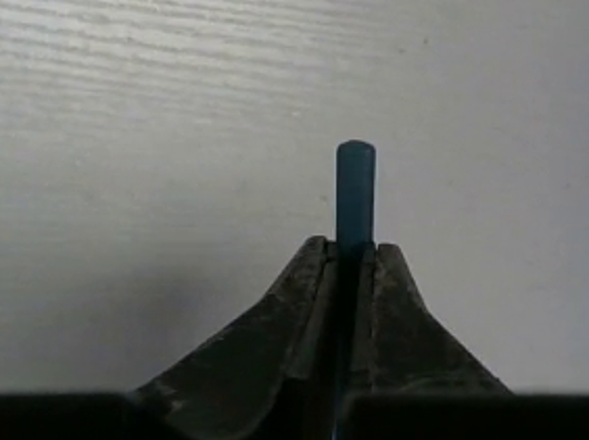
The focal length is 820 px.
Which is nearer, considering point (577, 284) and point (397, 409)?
point (397, 409)

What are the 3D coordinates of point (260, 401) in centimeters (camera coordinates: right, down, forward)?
(-0.3, 1.7, 7.9)

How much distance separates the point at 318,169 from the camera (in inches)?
9.66

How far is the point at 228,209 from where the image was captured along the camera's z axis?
0.787 feet

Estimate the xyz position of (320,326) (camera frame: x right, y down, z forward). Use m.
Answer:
(0.004, 0.013, 0.105)

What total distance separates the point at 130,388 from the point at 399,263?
131 mm

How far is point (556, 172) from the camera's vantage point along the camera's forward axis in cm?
26.6

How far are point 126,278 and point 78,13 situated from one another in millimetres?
73

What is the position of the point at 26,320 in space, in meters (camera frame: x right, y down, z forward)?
(-0.071, 0.026, 0.229)

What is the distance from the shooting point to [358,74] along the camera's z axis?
24.5 centimetres

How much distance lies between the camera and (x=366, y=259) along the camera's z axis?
0.434 ft

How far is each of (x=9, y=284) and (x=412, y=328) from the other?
156 millimetres

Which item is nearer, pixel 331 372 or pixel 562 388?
pixel 331 372

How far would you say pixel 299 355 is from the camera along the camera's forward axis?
0.094 metres

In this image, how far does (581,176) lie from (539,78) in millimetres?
37

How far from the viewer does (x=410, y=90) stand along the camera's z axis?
0.820ft

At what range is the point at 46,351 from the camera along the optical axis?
0.232 meters

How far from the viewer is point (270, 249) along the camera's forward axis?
244mm

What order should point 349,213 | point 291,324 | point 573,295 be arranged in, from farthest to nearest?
1. point 573,295
2. point 349,213
3. point 291,324

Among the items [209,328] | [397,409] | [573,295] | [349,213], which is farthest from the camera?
[573,295]

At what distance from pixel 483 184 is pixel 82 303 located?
12.6 cm

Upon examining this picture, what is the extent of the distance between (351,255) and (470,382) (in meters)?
0.059

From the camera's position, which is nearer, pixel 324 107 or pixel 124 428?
pixel 124 428
